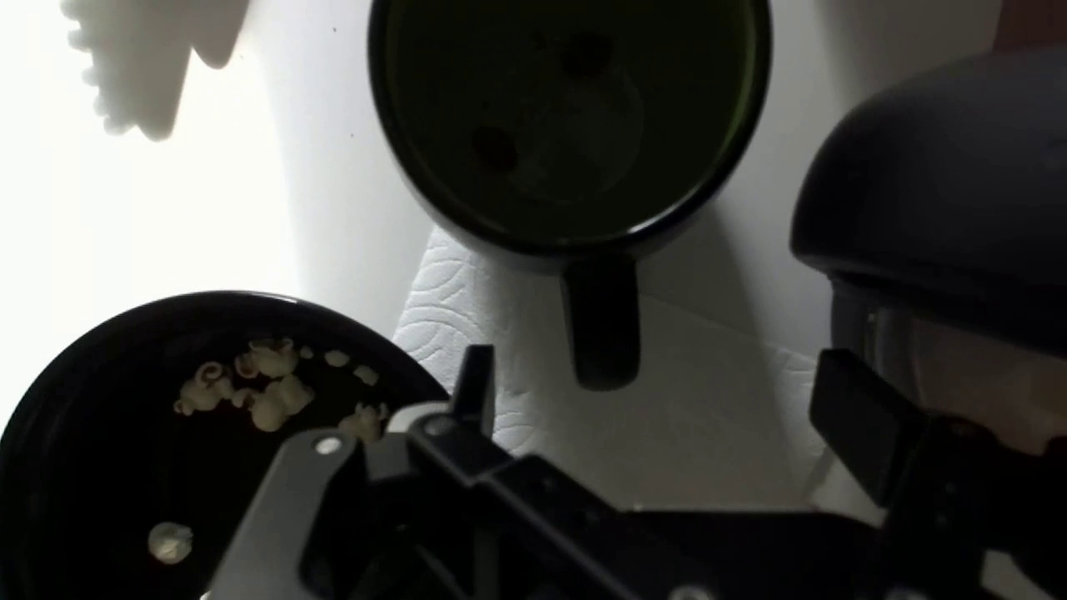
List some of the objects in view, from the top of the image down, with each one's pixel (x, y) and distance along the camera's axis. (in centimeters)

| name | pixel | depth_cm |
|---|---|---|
| dark green mug | [573, 139] | 23.5 |
| popcorn piece | [273, 358] | 24.0 |
| popcorn piece | [245, 366] | 24.8 |
| popcorn piece | [213, 376] | 24.1 |
| popcorn piece | [294, 396] | 24.3 |
| popcorn piece | [200, 397] | 23.9 |
| popcorn piece | [242, 397] | 24.6 |
| popcorn piece | [268, 412] | 24.0 |
| white paper towel | [713, 415] | 25.3 |
| black bowl | [96, 453] | 23.0 |
| popcorn piece | [169, 542] | 25.0 |

